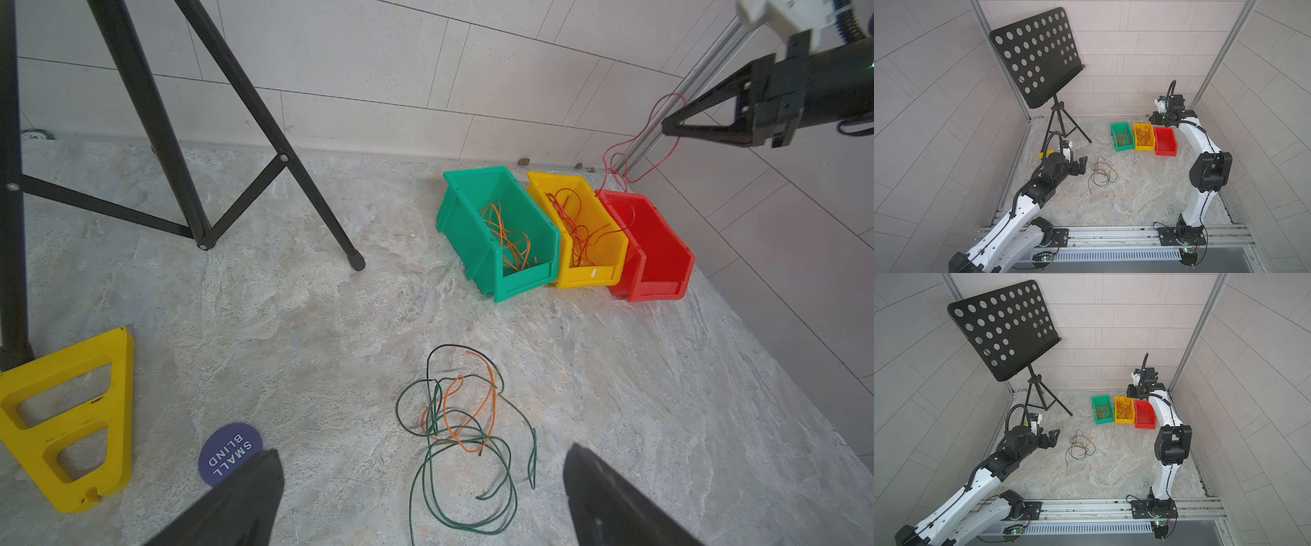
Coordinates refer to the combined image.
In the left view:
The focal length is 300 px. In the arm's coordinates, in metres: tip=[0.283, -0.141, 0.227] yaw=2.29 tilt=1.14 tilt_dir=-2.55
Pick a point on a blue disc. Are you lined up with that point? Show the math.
Blue disc: pixel (230, 450)
Spot straight below the gripper: (358, 508)
Error right in the picture ≈ -0.114 m
Error up in the picture ≈ 0.037 m
Picture right, in the arm's axes = (cos(yaw), sin(yaw)) = (cos(2.29), sin(2.29)) = (-0.659, 0.752)
Picture up, in the arm's axes = (-sin(yaw), cos(yaw)) = (-0.752, -0.659)
Move = error right × picture right + error up × picture up = -0.114 × (-0.659, 0.752) + 0.037 × (-0.752, -0.659) = (0.047, -0.110) m
Target = tip + move = (0.283, -0.141) + (0.047, -0.110) = (0.330, -0.251) m
Distance to move = √(0.047² + (-0.110)²) = 0.120 m
Lined up (within 0.02 m)? 0.120 ≥ 0.02, so no
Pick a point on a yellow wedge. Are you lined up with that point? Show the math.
Yellow wedge: pixel (72, 416)
Spot straight below the gripper: (358, 508)
Error right in the picture ≈ -0.230 m
Error up in the picture ≈ 0.053 m
Picture right, in the arm's axes = (cos(yaw), sin(yaw)) = (cos(2.29), sin(2.29)) = (-0.659, 0.752)
Picture up, in the arm's axes = (-sin(yaw), cos(yaw)) = (-0.752, -0.659)
Move = error right × picture right + error up × picture up = -0.230 × (-0.659, 0.752) + 0.053 × (-0.752, -0.659) = (0.112, -0.208) m
Target = tip + move = (0.283, -0.141) + (0.112, -0.208) = (0.395, -0.349) m
Distance to move = √(0.112² + (-0.208)²) = 0.236 m
Lined up (within 0.02 m)? 0.236 ≥ 0.02, so no
